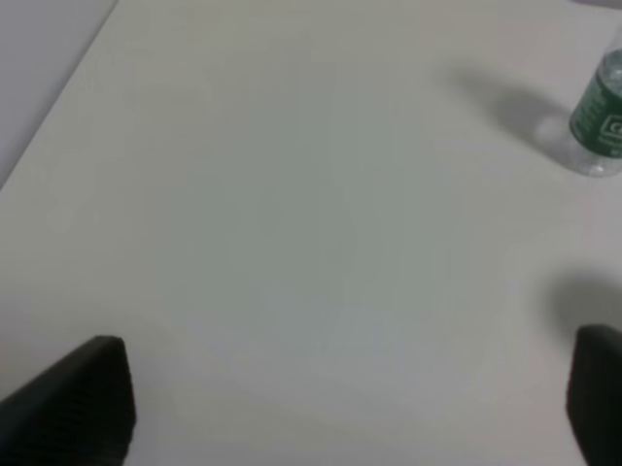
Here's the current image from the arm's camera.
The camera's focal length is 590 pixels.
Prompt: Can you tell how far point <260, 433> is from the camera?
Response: Roughly 338 millimeters

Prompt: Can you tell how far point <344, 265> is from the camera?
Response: Roughly 412 millimeters

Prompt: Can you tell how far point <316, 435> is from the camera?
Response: Roughly 338 millimeters

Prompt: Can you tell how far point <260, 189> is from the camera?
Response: Roughly 455 millimeters

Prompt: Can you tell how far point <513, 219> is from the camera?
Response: Roughly 443 millimeters

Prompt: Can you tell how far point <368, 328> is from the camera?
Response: Roughly 381 millimeters

